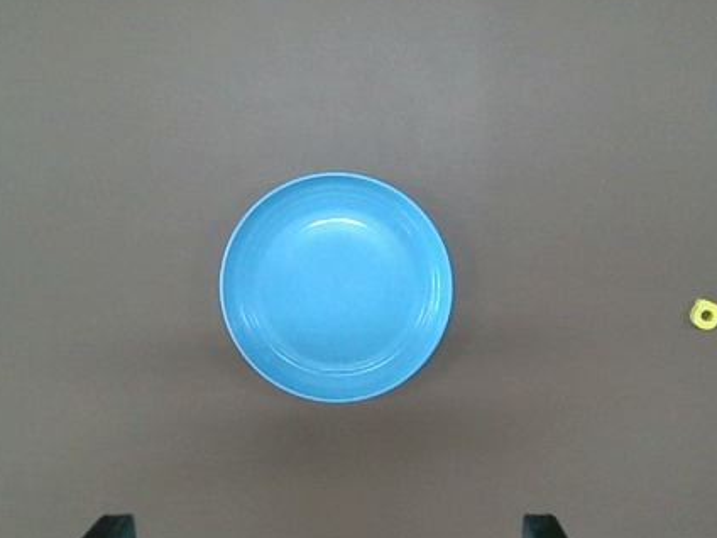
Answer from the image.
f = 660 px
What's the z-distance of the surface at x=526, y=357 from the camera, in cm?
approx. 59.0 centimetres
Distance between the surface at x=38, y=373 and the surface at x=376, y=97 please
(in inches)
approx. 15.3 inches
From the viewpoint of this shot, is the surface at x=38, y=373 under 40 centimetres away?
no
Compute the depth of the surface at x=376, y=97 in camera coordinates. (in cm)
approx. 56.5 centimetres
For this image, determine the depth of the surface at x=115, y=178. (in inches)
approx. 22.6 inches
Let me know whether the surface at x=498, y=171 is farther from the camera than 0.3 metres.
yes
